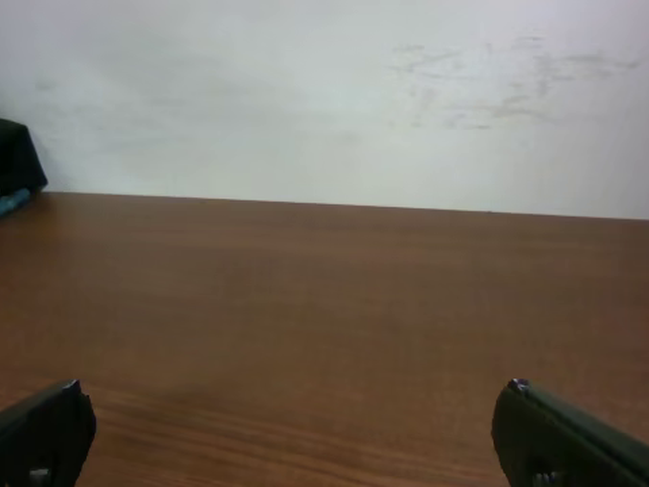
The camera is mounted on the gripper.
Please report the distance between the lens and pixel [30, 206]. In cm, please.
65.6 centimetres from the camera.
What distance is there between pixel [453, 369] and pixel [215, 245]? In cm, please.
It comes to 31.5 centimetres.
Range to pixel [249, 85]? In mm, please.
Maybe 582 millimetres.
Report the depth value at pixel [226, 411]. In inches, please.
That's 12.3 inches.
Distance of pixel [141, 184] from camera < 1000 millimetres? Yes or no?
Yes
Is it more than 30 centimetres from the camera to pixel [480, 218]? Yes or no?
Yes
